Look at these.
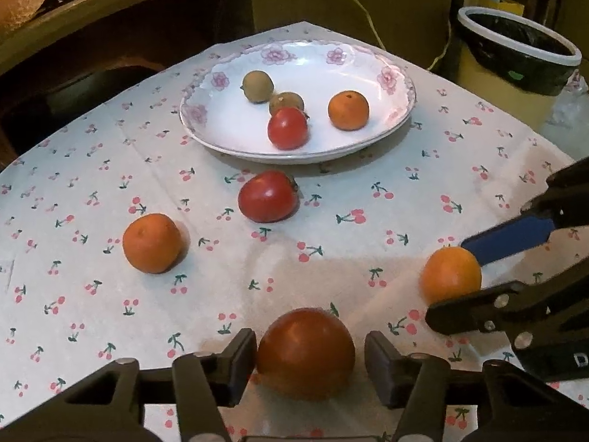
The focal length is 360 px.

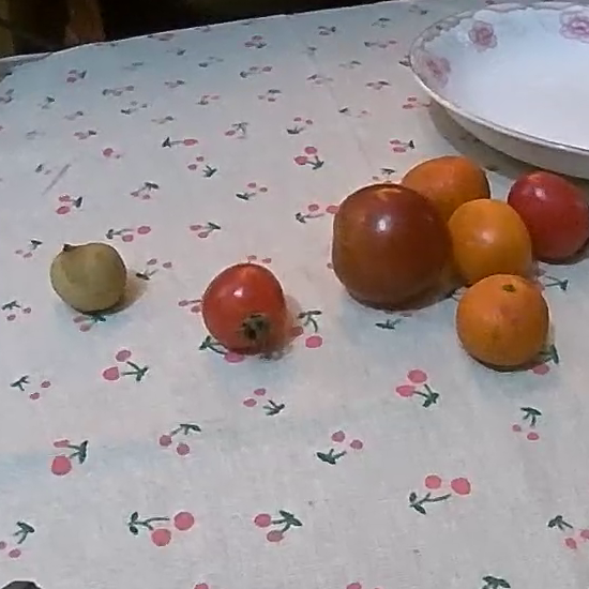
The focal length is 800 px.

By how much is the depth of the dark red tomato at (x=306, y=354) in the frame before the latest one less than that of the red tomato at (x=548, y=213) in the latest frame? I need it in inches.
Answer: 5.9 inches
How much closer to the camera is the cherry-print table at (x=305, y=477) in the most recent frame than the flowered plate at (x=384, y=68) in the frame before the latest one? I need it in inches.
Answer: 1.6 inches
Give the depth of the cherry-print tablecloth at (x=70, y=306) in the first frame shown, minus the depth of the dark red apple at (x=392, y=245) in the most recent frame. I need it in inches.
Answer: -3.1 inches
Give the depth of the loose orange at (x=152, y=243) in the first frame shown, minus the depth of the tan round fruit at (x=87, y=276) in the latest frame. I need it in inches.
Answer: -3.6 inches
